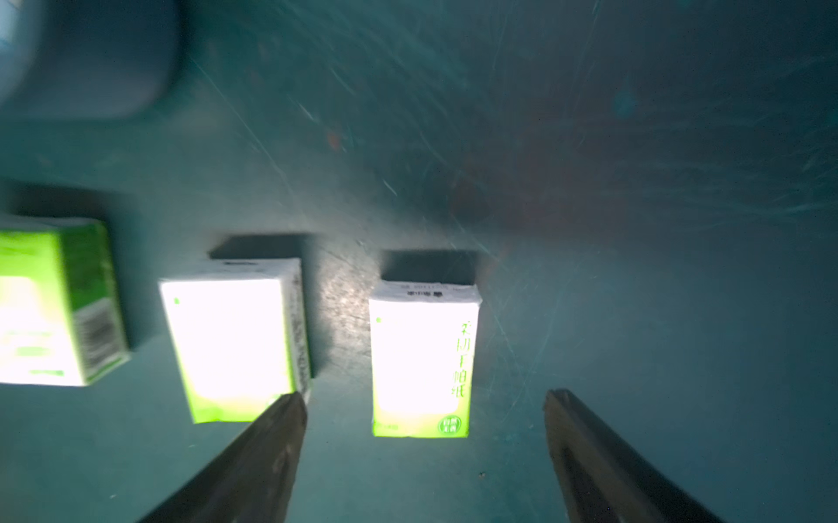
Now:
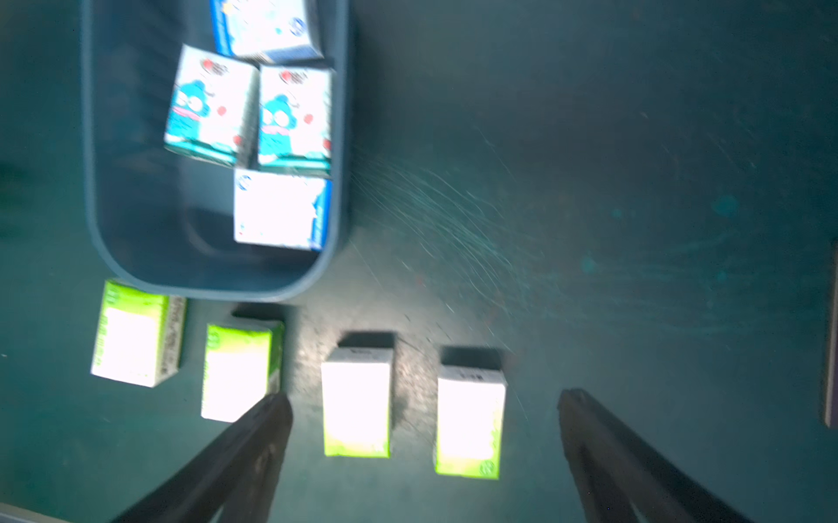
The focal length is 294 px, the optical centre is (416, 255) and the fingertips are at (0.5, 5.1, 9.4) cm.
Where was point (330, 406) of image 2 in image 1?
[188, 351]
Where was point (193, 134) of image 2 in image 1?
out of view
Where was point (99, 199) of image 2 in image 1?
out of view
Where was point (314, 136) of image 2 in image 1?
out of view
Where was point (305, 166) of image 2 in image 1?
out of view
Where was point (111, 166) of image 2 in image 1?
out of view
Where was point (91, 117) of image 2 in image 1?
out of view
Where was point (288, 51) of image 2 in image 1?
out of view
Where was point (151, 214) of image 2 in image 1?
out of view
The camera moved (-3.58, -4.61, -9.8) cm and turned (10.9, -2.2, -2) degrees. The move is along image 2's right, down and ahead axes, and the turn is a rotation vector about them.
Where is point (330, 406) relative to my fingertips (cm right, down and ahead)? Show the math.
Same point in image 1: (188, 351)
Lens distortion: small
Corrected for the turn = (188, 351) rotated by (-10.9, 2.2, 2) degrees = (184, 405)
Parallax in x = 184 - 330 = -146 px
Pixels from centre = 184 - 416 = -232 px
Depth = (focal length * move right - pixels from centre * move ahead) / parallax = (294 * (-3.58) - (-232) * (-9.8)) / (-146) = (-1052.52 - 2273.6) / (-146) = -3326.12 / (-146) = 22.8 cm
Right of the camera ≈ -6.7 cm
Down from the camera ≈ 10.9 cm
Offset = (right, down, depth) - fingertips = (-6.7, 10.9, 22.8) - (0.5, 5.1, 9.4) = (-7.2, 5.8, 13.4) cm
Between the fingers? no
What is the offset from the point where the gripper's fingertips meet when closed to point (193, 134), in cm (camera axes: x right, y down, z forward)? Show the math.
Same point in image 1: out of view, so can't triangulate
Estimated depth ≈ 21.8 cm
Right of the camera ≈ -16.7 cm
Down from the camera ≈ -8.4 cm
Offset = (right, down, depth) - fingertips = (-16.7, -8.4, 21.8) - (0.5, 5.1, 9.4) = (-17.2, -13.5, 12.4) cm
Between the fingers? no
